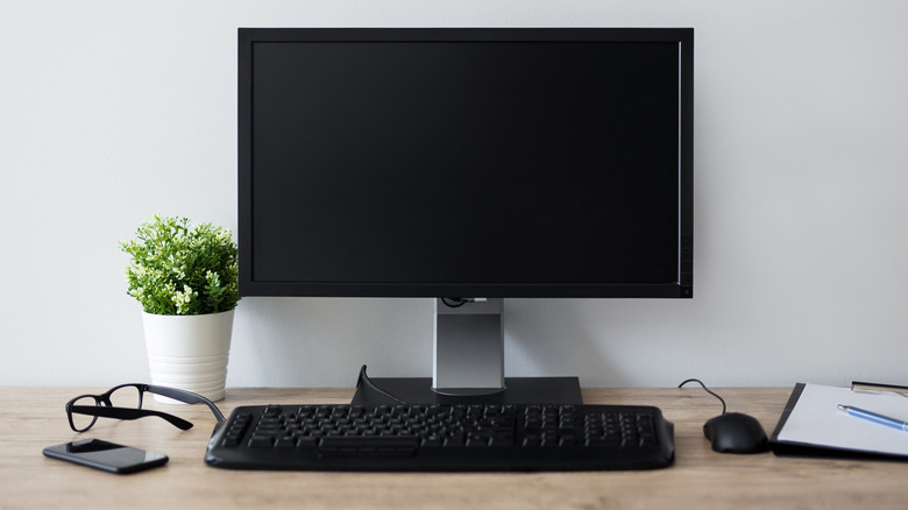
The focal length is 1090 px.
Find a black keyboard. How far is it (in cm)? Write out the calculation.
Pixel: (442, 439)
Opposite edges: (212, 439), (673, 439)
Apparent size = 673 − 212 = 461 px
Actual size ≈ 44.7 cm
Distance from the camera = focal length × actual size / apparent size = 1090 × 44.7 / 461 = 105.7 cm
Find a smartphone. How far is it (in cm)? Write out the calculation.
Pixel: (106, 455)
Opposite edges: (44, 448), (167, 461)
Apparent size = √((167 − 44)² + (461 − 448)²) = 124 px
Actual size ≈ 11.9 cm
Distance from the camera = focal length × actual size / apparent size = 1090 × 11.9 / 124 = 104.6 cm
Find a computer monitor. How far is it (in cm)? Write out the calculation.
Pixel: (466, 171)
Opposite edges: (239, 168), (689, 175)
Apparent size = √((689 − 239)² + (175 − 168)²) = 450 px
Actual size ≈ 50.5 cm
Distance from the camera = focal length × actual size / apparent size = 1090 × 50.5 / 450 = 122.3 cm
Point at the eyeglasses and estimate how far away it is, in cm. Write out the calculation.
Pixel: (130, 405)
Opposite edges: (66, 409), (212, 402)
Apparent size = √((212 − 66)² + (409 − 402)²) = 146 px
Actual size ≈ 16.2 cm
Distance from the camera = focal length × actual size / apparent size = 1090 × 16.2 / 146 = 120.9 cm
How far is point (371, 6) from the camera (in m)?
1.357
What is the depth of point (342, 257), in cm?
123.4
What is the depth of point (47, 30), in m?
1.370
